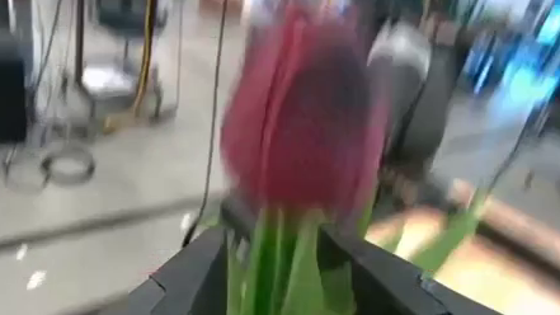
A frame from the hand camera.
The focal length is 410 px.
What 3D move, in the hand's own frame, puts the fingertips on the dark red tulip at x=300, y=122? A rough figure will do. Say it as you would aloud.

Right one centimetre, up three centimetres, forward one centimetre.

